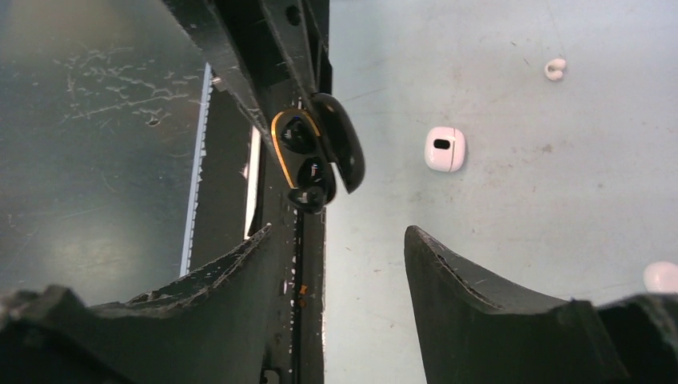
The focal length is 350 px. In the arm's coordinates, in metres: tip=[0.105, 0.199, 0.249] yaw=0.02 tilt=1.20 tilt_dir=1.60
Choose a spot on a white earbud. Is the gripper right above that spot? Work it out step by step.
White earbud: pixel (554, 68)
Going straight down, the gripper lands at: (347, 275)
Offset right in the picture: about 0.269 m
Offset up in the picture: about 0.255 m
Picture right, in the arm's axes = (cos(yaw), sin(yaw)) = (cos(0.02), sin(0.02)) = (1.000, 0.020)
Picture up, in the arm's axes = (-sin(yaw), cos(yaw)) = (-0.020, 1.000)
Move = offset right * picture right + offset up * picture up = 0.269 * (1.000, 0.020) + 0.255 * (-0.020, 1.000) = (0.264, 0.260) m
Target = tip + move = (0.105, 0.199) + (0.264, 0.260) = (0.369, 0.459) m
Length of the move = sqrt(0.264^2 + 0.260^2) = 0.371 m
Lined up (within 0.02 m)? 0.371 >= 0.02, so no
